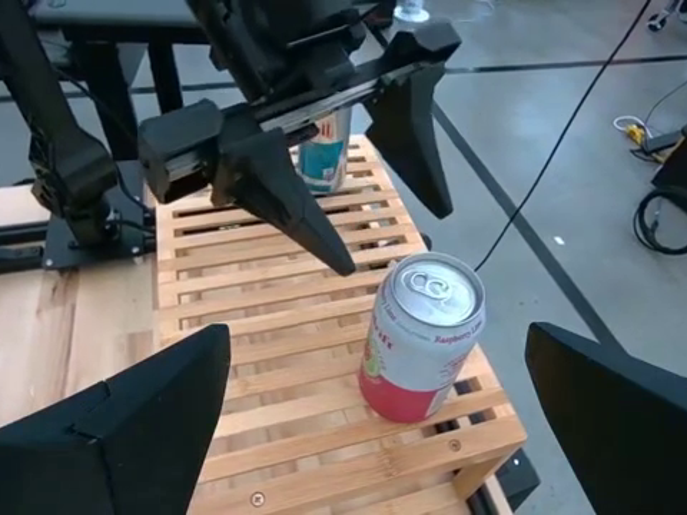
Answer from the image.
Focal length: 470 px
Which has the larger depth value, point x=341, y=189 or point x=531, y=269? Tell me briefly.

Point x=531, y=269 sits farther back.

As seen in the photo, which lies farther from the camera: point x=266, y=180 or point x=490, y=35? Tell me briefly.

That would be point x=490, y=35.

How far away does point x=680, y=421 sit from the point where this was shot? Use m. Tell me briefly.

0.06 meters.

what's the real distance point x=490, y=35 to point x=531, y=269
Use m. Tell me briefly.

Approximately 2.25 meters.

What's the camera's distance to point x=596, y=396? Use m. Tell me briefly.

The camera is 0.08 meters from point x=596, y=396.

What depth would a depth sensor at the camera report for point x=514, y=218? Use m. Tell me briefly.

Somewhere near 2.01 meters.

